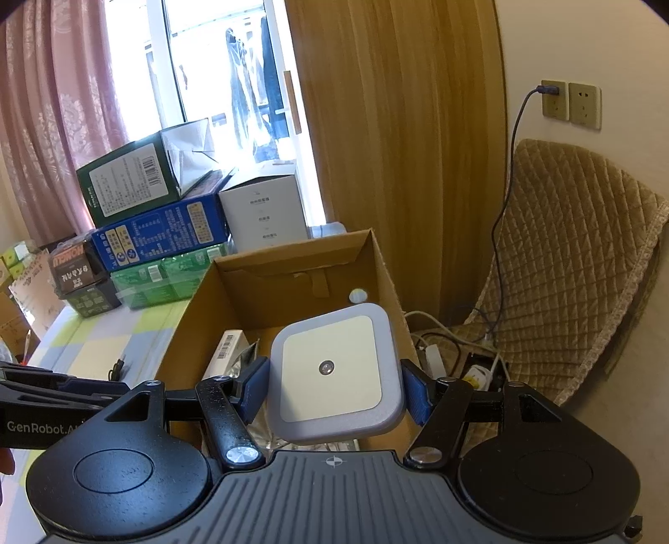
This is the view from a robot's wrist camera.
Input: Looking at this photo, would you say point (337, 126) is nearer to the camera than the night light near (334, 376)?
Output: No.
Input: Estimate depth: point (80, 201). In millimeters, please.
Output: 1201 mm.
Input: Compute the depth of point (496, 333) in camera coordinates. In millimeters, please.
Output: 745 mm.
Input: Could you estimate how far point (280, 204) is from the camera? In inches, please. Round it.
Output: 19 in.
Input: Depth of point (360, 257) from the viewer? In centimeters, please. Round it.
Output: 38 cm.
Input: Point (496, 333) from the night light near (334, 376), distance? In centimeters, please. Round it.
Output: 76 cm.
